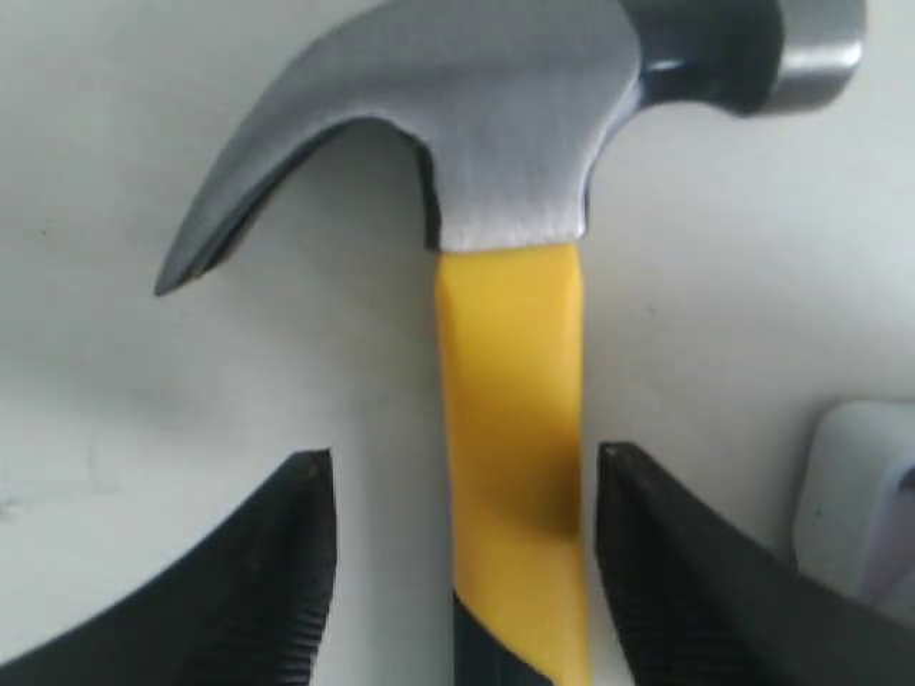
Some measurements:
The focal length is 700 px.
[request] Alignment to the yellow handle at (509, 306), two components please: lateral and vertical. Round it.
[reply] right 1 cm, then up 3 cm
[request] Looking at this frame, how far are the fingertips from the hammer? Round it.
[reply] roughly 7 cm
